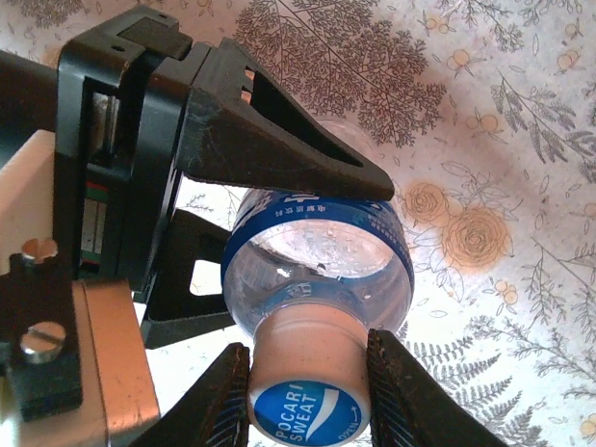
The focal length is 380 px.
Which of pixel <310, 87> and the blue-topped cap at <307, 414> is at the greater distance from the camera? Pixel <310, 87>, by depth.
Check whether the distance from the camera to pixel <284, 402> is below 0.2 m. yes
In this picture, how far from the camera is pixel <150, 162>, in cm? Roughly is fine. Roughly 9 cm.
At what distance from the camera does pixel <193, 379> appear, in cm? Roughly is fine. Approximately 28 cm.
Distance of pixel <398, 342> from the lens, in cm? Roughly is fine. Depth: 8 cm.
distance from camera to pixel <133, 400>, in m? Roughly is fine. It's 0.07 m away.
